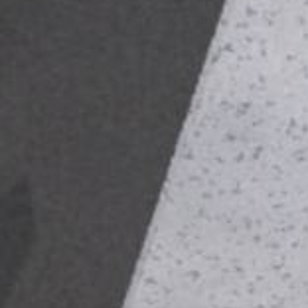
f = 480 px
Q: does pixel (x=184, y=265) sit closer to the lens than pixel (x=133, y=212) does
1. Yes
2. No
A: 1.
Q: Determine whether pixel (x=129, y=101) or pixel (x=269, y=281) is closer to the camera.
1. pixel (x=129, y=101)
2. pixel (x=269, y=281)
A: 2.
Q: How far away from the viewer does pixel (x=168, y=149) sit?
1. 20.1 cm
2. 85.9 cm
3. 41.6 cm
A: 2.
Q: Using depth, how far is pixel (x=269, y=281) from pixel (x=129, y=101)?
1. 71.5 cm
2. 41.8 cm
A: 1.
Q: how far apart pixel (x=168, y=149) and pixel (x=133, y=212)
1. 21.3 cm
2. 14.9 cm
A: 2.
